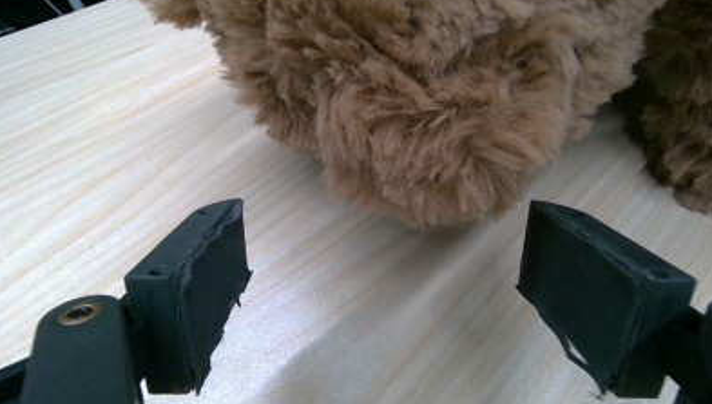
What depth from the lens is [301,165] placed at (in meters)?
0.173

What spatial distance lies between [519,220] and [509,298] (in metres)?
0.033

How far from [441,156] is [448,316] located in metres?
0.055

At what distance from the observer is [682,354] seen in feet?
0.200

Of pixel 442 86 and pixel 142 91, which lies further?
pixel 142 91

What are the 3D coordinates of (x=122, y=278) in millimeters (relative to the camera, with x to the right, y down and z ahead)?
(-86, 28, 142)

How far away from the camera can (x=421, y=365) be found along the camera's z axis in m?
0.114

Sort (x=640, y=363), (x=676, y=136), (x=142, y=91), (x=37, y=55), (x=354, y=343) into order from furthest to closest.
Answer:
1. (x=37, y=55)
2. (x=142, y=91)
3. (x=676, y=136)
4. (x=354, y=343)
5. (x=640, y=363)

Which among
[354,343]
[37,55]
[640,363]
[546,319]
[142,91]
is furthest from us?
[37,55]

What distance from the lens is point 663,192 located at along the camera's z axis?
14.9cm

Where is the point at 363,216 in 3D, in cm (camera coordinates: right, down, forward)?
(0.3, 0.6, 15.2)

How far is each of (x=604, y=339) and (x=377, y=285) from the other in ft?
0.239

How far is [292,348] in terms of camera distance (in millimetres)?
120

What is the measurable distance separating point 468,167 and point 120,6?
34.7 cm

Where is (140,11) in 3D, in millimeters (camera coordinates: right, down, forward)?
(-170, -150, 306)

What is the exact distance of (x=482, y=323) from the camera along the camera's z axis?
0.121 m

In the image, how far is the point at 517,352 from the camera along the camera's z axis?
0.376ft

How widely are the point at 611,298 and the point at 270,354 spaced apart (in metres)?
0.092

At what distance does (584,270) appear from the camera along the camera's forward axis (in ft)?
0.249

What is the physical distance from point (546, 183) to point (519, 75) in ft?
0.251

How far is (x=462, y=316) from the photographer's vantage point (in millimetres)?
123

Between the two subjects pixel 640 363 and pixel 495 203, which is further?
pixel 495 203

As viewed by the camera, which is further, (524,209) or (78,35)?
(78,35)
